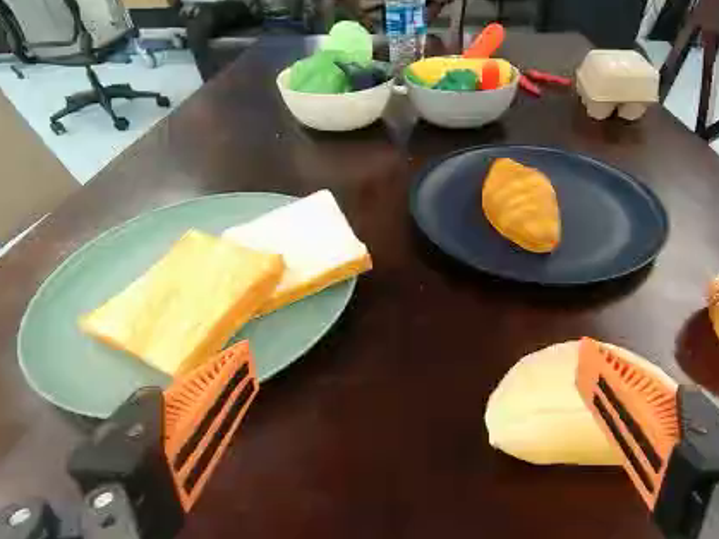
will need to grip the golden croissant at (x=519, y=206), how wide is it
Roughly is fine. -> Approximately 3 inches.
Depth to the golden croissant at (x=519, y=206), please. Roughly is fine. -> Approximately 15 inches.
Which is at less depth: the table at (x=385, y=529) or the egg carton at (x=616, y=83)? -> The table.
What depth does the camera see the green plate at (x=59, y=337) at? Roughly is fine. -> Approximately 12 inches.
The dark blue plate at (x=639, y=239) is how far from the camera? Roughly is fine. -> Approximately 15 inches.
